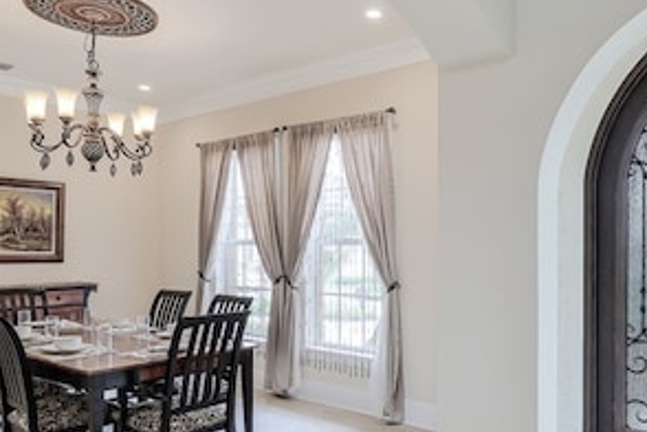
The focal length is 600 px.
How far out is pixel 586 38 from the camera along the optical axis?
271cm

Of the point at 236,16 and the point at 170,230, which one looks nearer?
the point at 236,16

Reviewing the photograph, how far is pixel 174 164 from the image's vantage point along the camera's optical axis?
22.5ft

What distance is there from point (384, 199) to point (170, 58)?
2.14 m

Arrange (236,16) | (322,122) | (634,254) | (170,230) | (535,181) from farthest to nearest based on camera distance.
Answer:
(170,230)
(322,122)
(236,16)
(634,254)
(535,181)

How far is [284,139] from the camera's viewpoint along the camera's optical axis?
5.56 meters

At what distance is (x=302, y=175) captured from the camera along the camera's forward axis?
209 inches

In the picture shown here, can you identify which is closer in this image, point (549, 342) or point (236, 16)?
point (549, 342)

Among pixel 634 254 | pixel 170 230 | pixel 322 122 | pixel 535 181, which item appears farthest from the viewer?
pixel 170 230

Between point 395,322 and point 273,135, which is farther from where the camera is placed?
point 273,135

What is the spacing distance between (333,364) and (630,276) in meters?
2.62

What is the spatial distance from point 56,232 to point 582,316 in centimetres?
495

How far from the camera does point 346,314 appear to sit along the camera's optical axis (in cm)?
510

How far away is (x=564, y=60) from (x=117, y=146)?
10.0ft

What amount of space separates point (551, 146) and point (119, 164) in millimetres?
5039

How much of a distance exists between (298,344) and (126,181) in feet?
9.15

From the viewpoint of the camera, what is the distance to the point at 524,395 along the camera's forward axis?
2.80 m

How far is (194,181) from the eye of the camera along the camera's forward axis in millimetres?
6587

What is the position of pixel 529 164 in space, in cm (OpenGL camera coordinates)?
(101, 25, -283)

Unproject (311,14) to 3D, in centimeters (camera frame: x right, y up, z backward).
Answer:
(-5, 135, -417)

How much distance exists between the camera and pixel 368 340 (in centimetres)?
489

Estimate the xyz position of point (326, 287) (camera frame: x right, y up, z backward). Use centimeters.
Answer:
(6, -64, -526)

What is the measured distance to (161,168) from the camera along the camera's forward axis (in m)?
7.01
